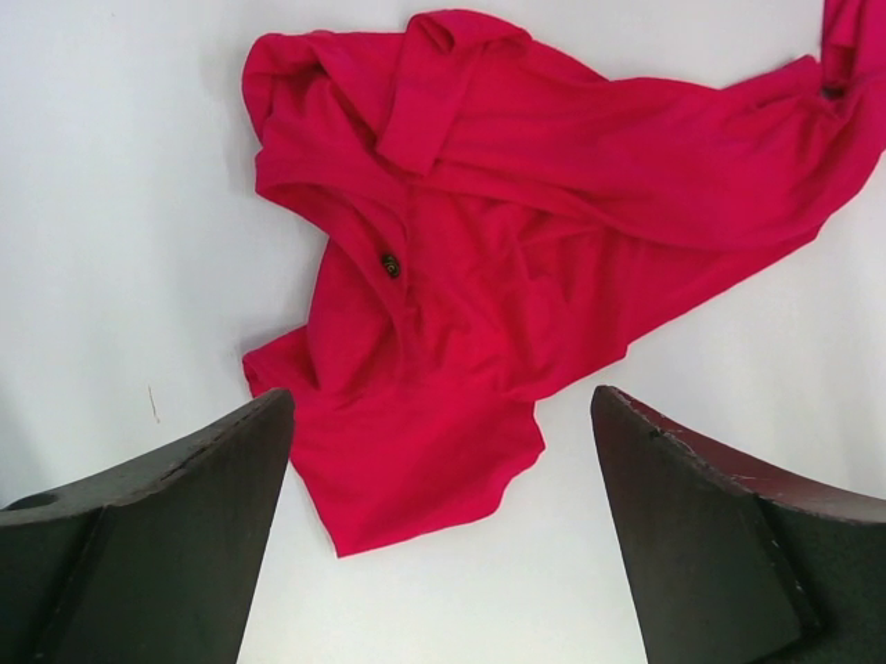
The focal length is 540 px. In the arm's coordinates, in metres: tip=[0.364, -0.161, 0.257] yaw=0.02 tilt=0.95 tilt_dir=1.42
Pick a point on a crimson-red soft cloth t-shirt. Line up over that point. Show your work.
Crimson-red soft cloth t-shirt: at (523, 210)
Spot straight below the gripper: (372, 377)
Error right in the image ≈ 0.114 m
Error up in the image ≈ 0.123 m
Image right, in the arm's axes = (cos(yaw), sin(yaw)) = (cos(0.02), sin(0.02)) = (1.000, 0.020)
Image up, in the arm's axes = (-sin(yaw), cos(yaw)) = (-0.020, 1.000)
Move = error right * image right + error up * image up = 0.114 * (1.000, 0.020) + 0.123 * (-0.020, 1.000) = (0.112, 0.125) m
Goal = tip + move = (0.364, -0.161) + (0.112, 0.125) = (0.476, -0.036) m
Length of the move = sqrt(0.112^2 + 0.125^2) = 0.168 m
Lined up before moving (within 0.02 m)? 0.168 >= 0.02, so no
